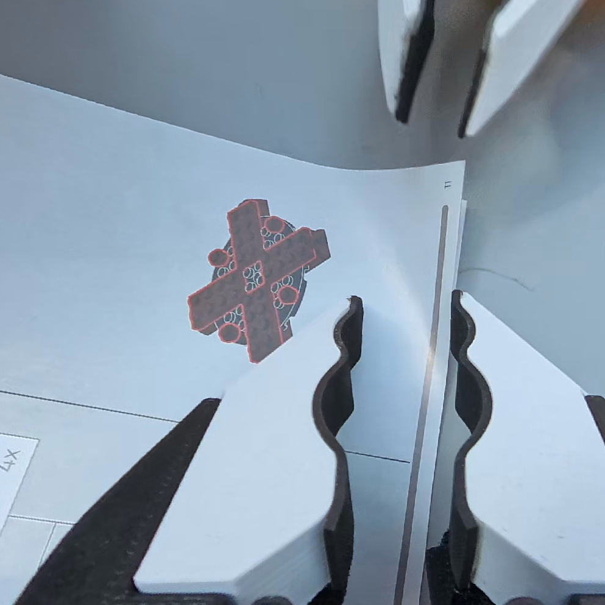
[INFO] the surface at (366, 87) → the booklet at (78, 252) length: 4.6in
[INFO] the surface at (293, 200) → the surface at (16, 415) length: 3.9in
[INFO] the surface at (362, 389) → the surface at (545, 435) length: 3.0in
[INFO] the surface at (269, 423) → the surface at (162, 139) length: 4.9in
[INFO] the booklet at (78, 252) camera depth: 6.5in
